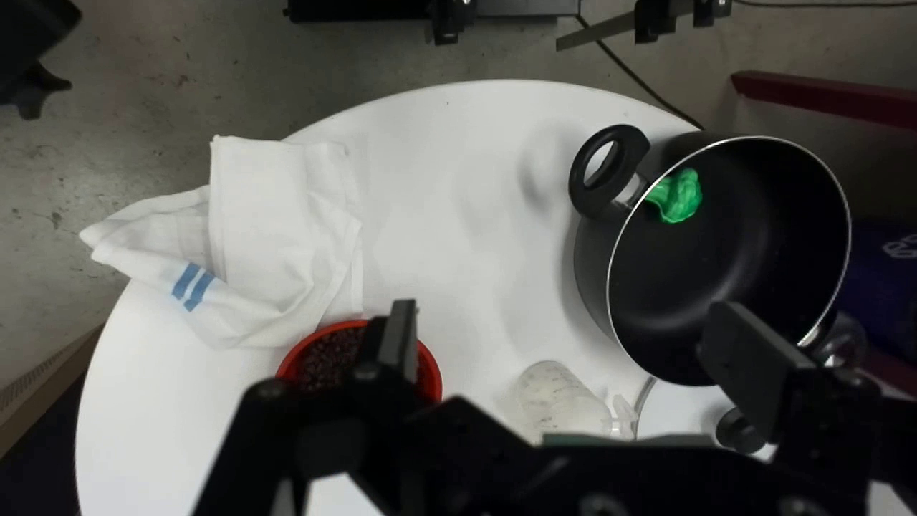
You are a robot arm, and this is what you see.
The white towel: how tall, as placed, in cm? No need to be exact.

I'd say 5 cm.

